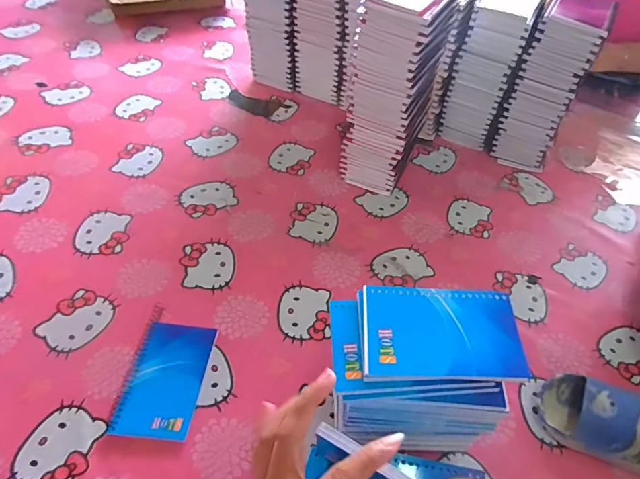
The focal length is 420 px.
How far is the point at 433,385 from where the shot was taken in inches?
12.69

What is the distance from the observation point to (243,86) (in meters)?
0.889

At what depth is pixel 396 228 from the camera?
0.641 metres

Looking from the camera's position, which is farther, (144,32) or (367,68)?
(144,32)

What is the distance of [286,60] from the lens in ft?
2.703

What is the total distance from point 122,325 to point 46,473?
16.6 cm

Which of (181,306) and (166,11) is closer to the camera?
(181,306)

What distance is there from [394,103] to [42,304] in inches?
20.51

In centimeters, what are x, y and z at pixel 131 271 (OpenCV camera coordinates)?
(-25.3, 4.5, 58.8)

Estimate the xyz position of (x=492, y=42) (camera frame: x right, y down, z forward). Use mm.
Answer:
(270, -307, 641)

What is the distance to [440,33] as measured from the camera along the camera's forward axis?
1.737 ft

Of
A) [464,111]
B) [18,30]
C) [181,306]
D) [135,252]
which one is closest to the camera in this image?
[181,306]

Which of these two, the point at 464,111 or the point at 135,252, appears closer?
the point at 135,252

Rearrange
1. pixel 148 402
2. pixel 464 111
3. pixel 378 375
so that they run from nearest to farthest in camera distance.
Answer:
pixel 378 375, pixel 148 402, pixel 464 111

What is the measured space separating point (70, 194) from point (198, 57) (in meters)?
0.446

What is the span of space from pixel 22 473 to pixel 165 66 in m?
0.781

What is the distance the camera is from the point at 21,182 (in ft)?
2.269

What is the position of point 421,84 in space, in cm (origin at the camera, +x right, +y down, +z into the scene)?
(13.9, -20.9, 56.0)

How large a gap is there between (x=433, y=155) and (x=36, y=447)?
0.695 m

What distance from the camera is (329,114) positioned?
814mm

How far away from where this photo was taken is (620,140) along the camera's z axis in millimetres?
829

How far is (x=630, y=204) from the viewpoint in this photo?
0.685 metres

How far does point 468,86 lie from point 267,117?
37.7cm
